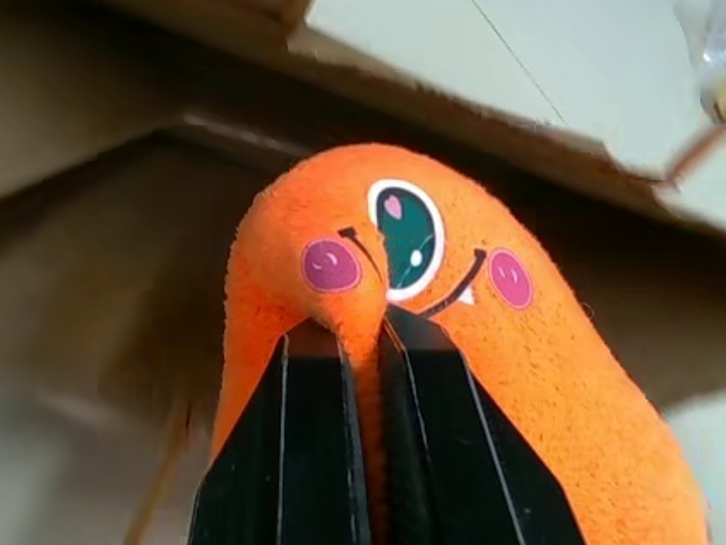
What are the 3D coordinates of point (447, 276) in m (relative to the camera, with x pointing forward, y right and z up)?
(0.119, 0.014, -0.001)

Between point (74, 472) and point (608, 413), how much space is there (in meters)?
0.127

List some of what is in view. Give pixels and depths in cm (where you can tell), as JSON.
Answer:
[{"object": "paper bag", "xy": [79, 158]}, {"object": "orange plush toy", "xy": [548, 383], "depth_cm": 11.6}]

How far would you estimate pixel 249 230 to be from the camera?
115 millimetres

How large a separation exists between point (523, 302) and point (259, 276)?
4.9cm

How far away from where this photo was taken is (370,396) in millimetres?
90

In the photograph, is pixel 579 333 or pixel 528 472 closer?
pixel 528 472

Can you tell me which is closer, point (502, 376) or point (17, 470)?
point (502, 376)

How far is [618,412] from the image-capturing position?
0.400 ft

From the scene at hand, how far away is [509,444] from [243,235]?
6.3 cm

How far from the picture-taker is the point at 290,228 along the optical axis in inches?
4.30

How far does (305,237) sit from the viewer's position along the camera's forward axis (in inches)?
4.22

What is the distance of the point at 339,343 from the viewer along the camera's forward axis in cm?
8.9

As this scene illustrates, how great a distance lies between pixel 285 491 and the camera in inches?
2.43

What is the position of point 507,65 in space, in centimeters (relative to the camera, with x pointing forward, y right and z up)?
(42.4, 8.9, 12.8)

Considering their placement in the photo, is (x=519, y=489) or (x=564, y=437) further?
(x=564, y=437)

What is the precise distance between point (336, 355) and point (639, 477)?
64mm

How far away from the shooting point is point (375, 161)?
0.131 metres
